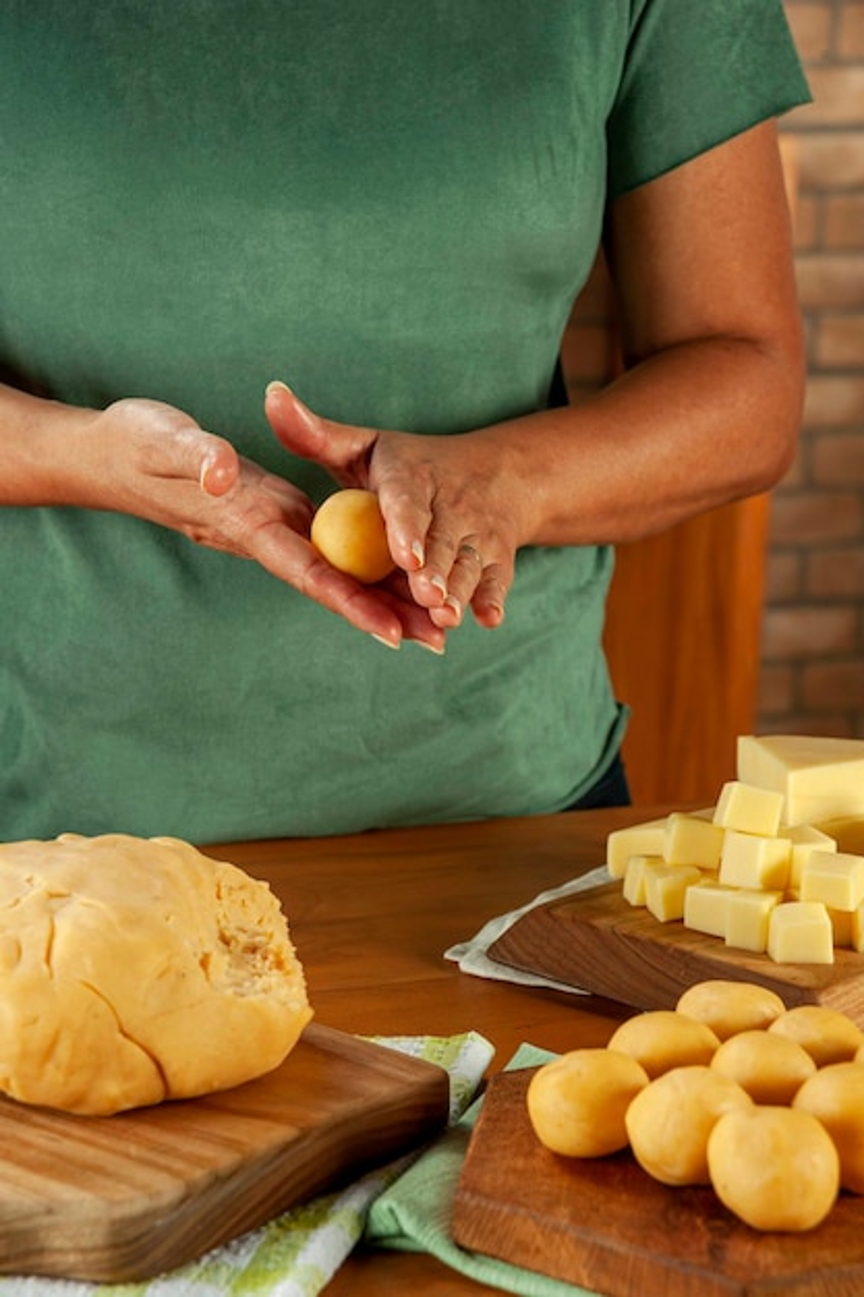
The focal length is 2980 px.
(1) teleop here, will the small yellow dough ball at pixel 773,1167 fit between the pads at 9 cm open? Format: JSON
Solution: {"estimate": true}
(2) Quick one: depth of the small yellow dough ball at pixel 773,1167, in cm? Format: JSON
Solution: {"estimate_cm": 92.8}
